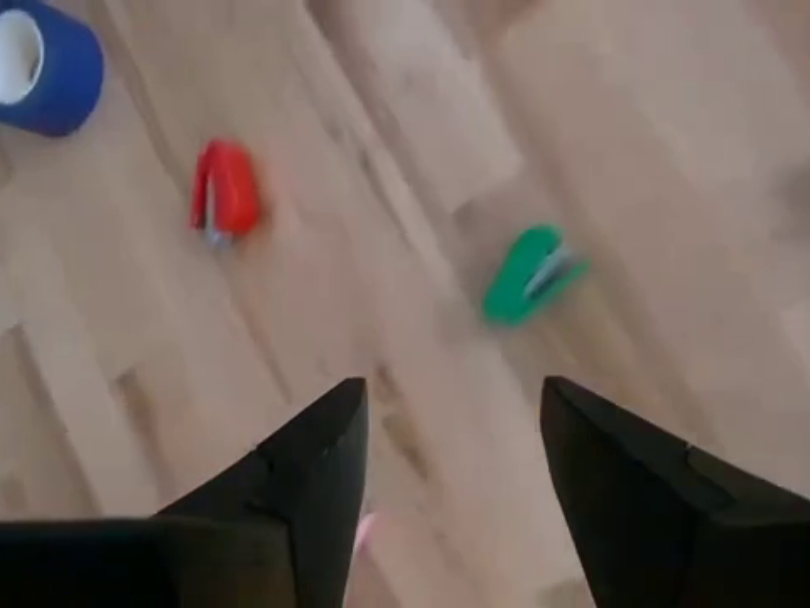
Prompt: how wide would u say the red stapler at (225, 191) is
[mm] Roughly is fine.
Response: 28 millimetres

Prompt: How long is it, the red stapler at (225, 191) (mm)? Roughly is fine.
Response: 42 millimetres

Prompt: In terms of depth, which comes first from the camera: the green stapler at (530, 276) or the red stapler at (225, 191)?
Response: the green stapler

